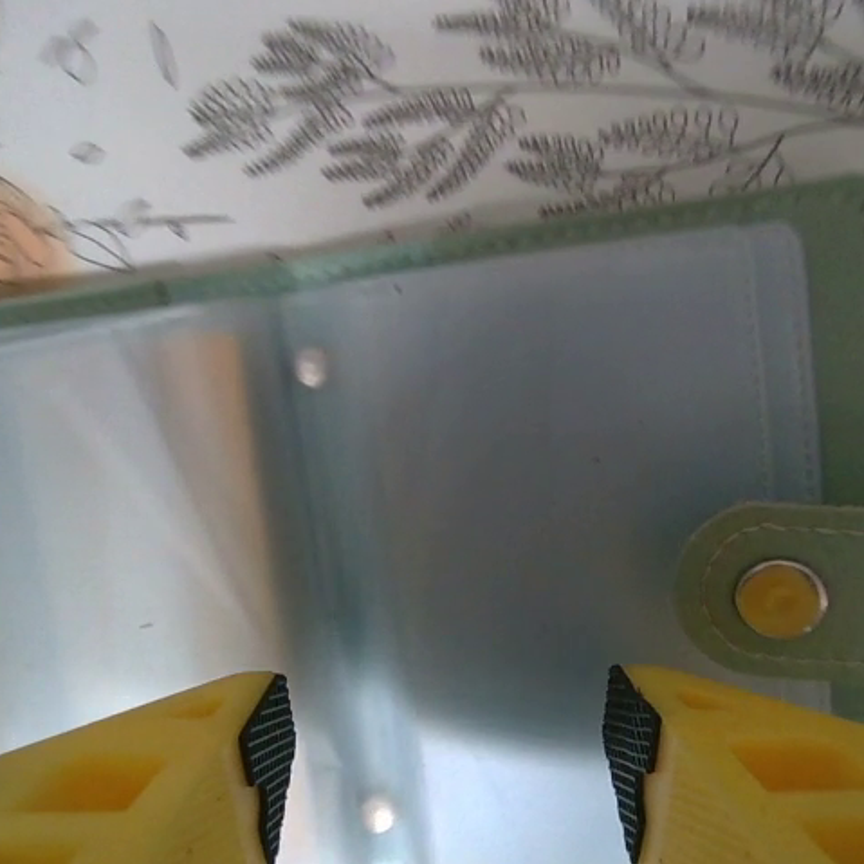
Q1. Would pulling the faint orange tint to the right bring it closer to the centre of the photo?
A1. yes

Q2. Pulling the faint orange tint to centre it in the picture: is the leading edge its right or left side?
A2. right

